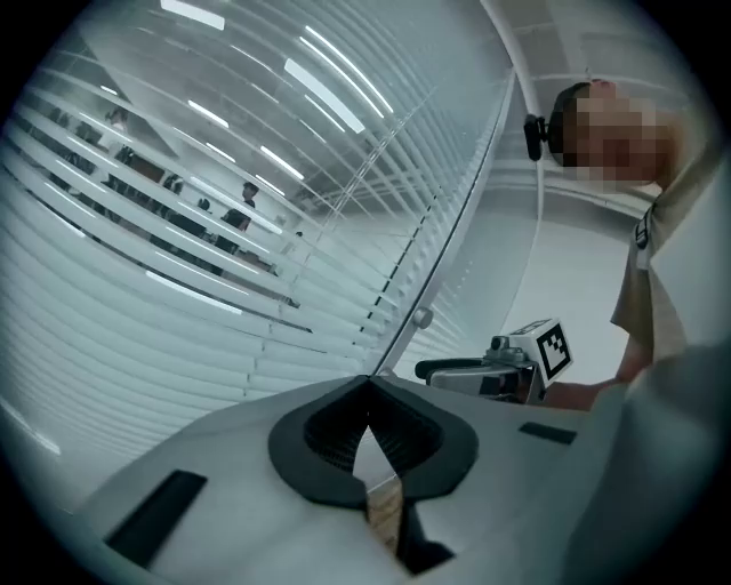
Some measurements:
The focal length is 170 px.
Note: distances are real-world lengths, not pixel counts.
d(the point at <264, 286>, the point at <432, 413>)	15 cm
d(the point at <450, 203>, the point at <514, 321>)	127 cm
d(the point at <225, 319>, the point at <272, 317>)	4 cm
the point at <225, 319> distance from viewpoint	12 cm
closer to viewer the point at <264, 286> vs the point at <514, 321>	the point at <264, 286>
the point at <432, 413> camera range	6 cm
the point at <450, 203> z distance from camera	25 cm
